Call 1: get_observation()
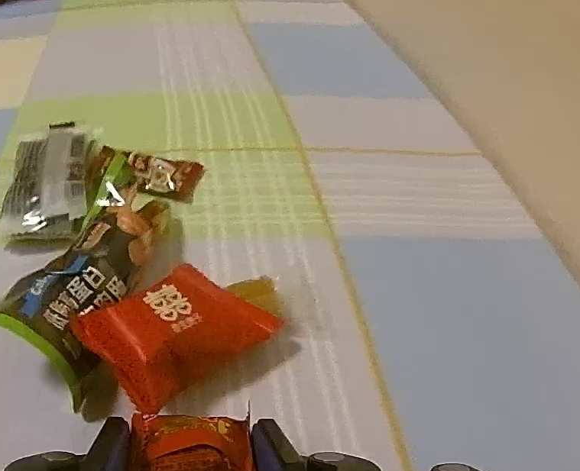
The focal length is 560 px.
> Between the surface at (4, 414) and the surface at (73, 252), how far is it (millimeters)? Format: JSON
{"estimate_mm": 66}
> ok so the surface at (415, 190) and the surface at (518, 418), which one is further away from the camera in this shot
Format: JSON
{"estimate": "surface at (415, 190)"}
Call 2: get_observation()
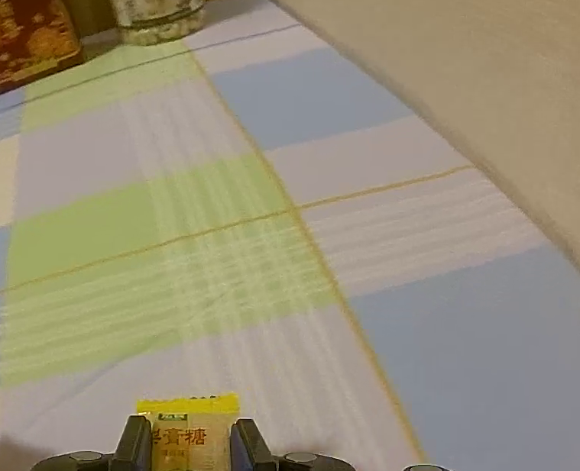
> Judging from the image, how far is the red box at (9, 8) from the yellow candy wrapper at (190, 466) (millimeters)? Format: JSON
{"estimate_mm": 538}
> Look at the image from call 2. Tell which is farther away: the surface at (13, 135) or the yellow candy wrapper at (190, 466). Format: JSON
{"estimate": "surface at (13, 135)"}
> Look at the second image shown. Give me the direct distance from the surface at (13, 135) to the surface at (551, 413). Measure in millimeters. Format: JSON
{"estimate_mm": 467}
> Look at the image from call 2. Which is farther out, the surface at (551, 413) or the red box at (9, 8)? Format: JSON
{"estimate": "red box at (9, 8)"}
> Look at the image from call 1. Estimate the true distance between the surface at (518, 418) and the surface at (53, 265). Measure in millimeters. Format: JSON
{"estimate_mm": 185}
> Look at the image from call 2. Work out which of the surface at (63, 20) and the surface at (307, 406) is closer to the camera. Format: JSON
{"estimate": "surface at (307, 406)"}
